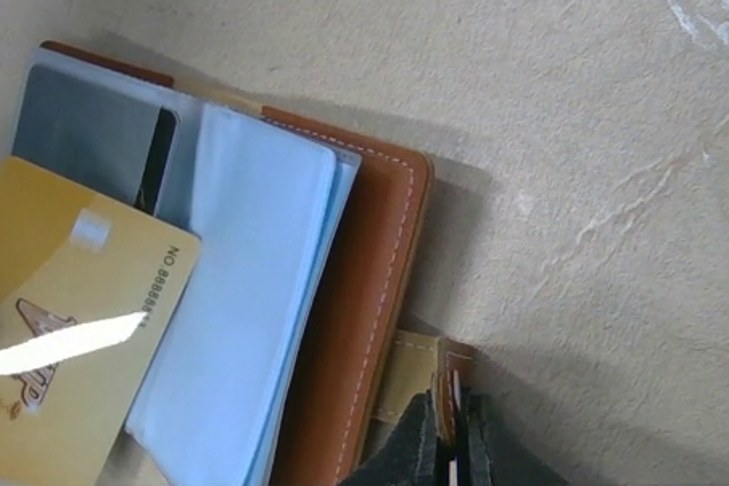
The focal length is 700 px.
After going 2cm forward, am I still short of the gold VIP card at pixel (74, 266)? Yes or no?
Yes.
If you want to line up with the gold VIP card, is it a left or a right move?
Left.
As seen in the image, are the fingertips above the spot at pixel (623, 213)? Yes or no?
No.
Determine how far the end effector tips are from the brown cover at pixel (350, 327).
Roughly 2.8cm.
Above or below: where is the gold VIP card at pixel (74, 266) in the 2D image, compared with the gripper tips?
Above.
